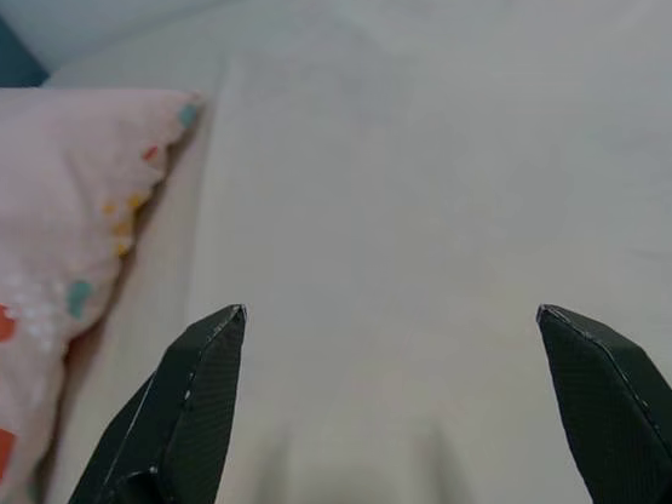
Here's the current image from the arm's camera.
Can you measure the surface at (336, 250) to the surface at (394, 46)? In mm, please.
291 mm
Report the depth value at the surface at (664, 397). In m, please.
0.073 m
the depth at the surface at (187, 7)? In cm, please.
83.8 cm
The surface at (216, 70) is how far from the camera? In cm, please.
66.2 cm
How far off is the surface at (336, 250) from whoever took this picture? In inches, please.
14.3 in
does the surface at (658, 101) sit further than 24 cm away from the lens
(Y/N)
Y
